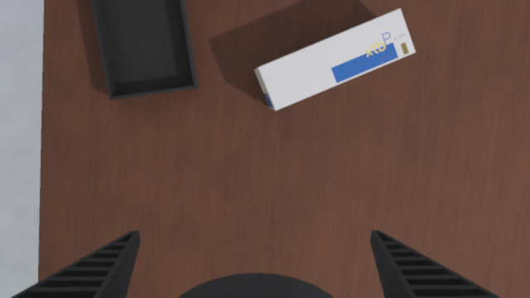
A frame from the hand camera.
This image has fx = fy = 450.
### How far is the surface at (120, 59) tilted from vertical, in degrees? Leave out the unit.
90

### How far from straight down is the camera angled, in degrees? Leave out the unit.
9

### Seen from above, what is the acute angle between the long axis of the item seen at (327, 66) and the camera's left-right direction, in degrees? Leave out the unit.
22

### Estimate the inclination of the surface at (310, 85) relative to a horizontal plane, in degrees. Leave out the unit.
0

